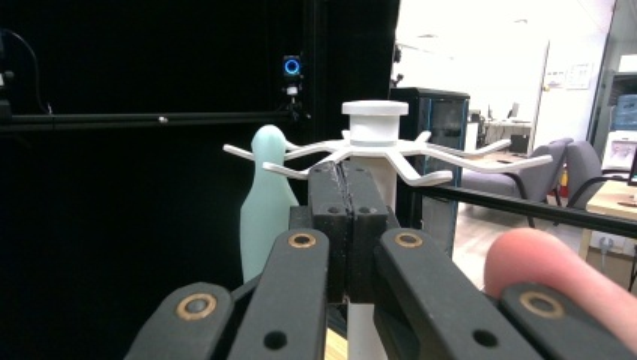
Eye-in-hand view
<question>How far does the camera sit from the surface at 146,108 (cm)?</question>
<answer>Estimated at 100.3 cm.</answer>
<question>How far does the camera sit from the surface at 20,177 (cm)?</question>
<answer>Estimated at 83.3 cm.</answer>
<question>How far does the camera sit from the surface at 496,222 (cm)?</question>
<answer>Estimated at 304.8 cm.</answer>
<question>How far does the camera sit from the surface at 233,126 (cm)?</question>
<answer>Estimated at 121.4 cm.</answer>
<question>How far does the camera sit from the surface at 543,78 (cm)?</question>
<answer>Estimated at 374.7 cm.</answer>
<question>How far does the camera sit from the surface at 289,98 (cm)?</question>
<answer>Estimated at 133.4 cm.</answer>
